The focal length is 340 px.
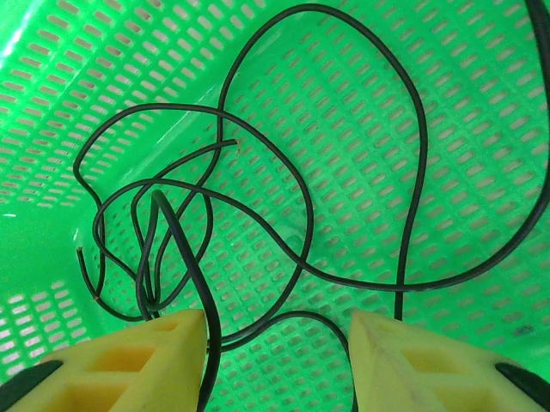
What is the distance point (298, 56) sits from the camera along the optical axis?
16.8cm

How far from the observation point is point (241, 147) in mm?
183

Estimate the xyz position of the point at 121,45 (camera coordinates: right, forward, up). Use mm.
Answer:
(-67, 149, 72)

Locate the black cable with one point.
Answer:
[424,137]

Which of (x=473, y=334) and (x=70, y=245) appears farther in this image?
(x=70, y=245)

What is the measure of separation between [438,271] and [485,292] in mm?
20

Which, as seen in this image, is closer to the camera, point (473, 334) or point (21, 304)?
point (473, 334)

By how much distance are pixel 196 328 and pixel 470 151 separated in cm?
13.0

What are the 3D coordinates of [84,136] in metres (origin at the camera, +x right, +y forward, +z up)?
(-0.103, 0.183, 0.038)

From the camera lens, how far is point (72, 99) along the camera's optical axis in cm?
16.0

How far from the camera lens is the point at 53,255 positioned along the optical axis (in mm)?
227

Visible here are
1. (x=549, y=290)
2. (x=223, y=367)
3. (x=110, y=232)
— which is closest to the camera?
(x=549, y=290)

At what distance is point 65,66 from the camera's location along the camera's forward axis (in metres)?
0.14

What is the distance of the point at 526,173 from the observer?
0.14 meters

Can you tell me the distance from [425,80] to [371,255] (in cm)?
8.2

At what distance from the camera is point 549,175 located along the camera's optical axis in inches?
4.92

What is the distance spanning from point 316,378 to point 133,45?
0.18 meters

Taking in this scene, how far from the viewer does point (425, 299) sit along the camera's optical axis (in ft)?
0.50
